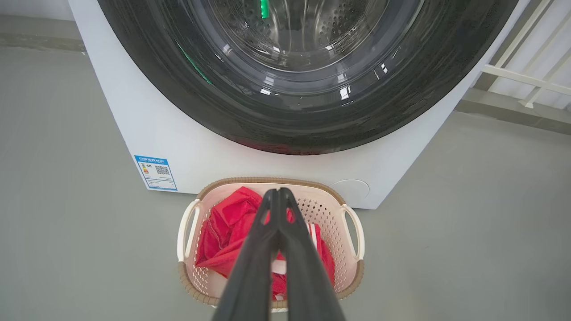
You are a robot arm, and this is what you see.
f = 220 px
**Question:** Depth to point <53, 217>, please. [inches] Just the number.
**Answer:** 16.4

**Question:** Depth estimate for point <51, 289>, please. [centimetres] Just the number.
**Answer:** 34.1

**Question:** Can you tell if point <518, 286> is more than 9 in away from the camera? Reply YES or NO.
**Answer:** YES

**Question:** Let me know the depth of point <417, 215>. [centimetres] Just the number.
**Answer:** 56.6

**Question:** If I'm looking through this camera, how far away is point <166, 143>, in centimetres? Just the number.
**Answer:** 38.9

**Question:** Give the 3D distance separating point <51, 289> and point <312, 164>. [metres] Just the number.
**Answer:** 0.502

